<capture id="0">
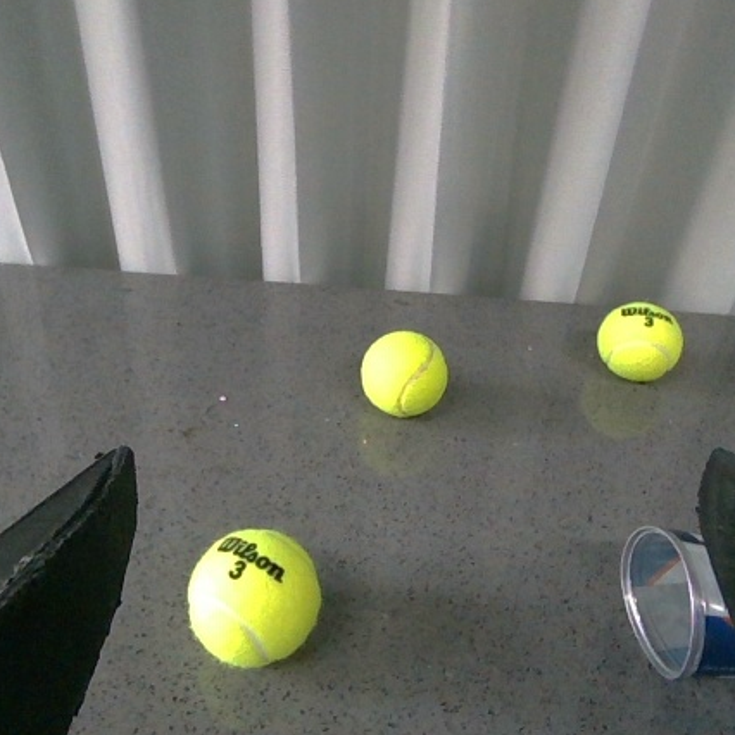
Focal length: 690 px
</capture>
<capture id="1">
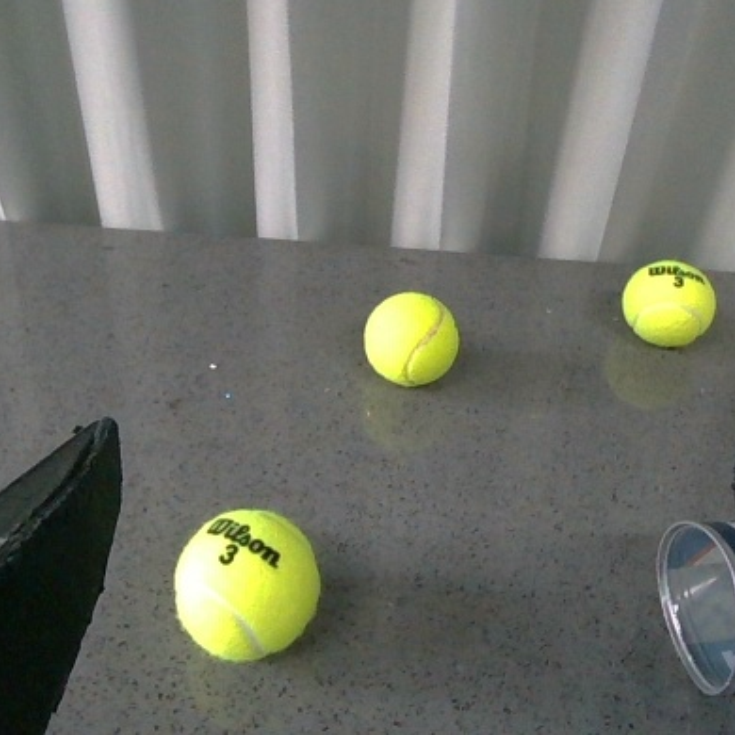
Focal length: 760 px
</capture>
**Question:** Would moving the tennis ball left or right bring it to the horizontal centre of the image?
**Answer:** right

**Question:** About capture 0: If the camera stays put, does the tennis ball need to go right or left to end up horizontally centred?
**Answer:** right

